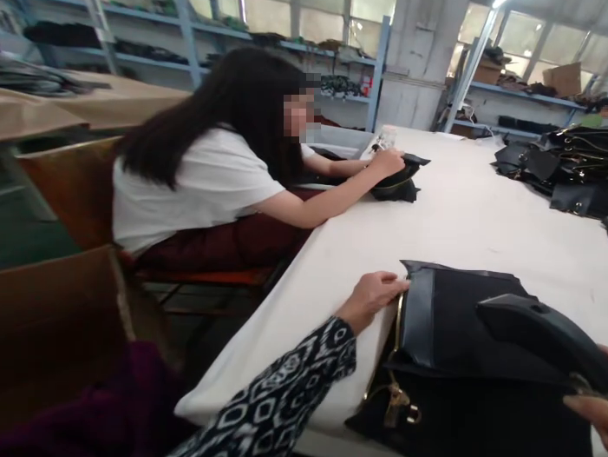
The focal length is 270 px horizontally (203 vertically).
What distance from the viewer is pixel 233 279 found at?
1.056 meters

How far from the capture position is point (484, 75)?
7.547ft

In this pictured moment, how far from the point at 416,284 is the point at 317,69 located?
12.391 ft

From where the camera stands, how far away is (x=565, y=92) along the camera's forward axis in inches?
77.54

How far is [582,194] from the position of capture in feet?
2.327

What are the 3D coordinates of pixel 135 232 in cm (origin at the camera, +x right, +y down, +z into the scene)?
(-38.3, 0.3, 93.5)

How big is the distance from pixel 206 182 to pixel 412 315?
58.4 cm

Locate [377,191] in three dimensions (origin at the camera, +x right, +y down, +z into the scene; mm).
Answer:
(197, -135, 763)

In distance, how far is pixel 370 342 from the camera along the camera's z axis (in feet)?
1.276

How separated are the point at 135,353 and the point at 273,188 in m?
0.424

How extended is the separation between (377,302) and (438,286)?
126 mm

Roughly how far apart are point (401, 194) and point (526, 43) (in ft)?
13.046

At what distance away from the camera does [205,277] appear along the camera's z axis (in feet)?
3.480

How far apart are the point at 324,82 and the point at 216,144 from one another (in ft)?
10.582

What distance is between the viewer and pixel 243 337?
1.480ft

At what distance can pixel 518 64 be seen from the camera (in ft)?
7.119

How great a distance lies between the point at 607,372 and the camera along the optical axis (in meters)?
0.157

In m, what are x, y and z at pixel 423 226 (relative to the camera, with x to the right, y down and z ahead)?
(0.284, 0.000, 0.639)
